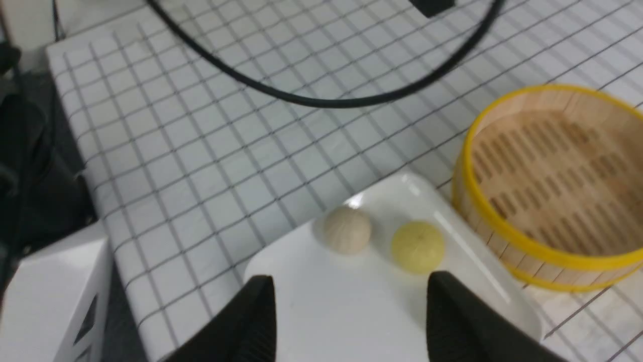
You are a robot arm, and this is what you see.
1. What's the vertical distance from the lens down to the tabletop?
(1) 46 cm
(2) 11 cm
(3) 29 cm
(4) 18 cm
1
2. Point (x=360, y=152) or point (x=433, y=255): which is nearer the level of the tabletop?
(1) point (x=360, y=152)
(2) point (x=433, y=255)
1
